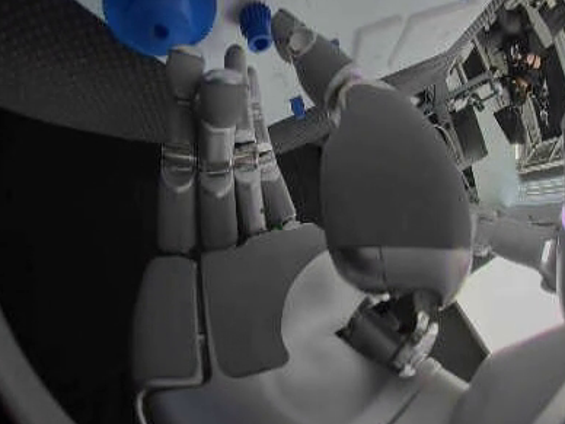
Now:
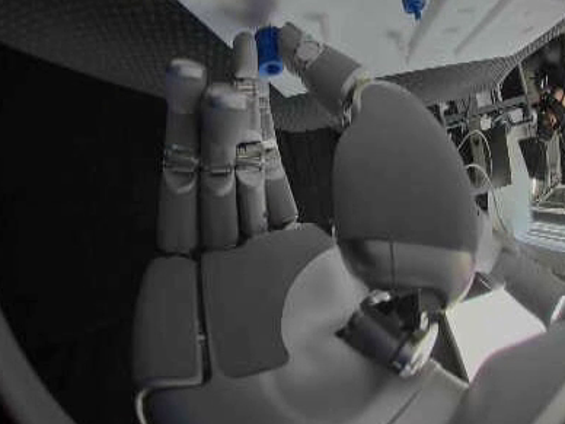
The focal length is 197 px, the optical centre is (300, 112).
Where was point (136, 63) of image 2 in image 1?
[152, 122]
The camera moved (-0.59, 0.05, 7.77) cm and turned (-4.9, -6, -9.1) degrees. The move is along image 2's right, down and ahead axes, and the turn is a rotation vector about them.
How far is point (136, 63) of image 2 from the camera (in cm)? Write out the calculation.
In image 1: (152, 122)
Lens distortion: too large to triangulate
Depth by eye ≈ 14.3 cm
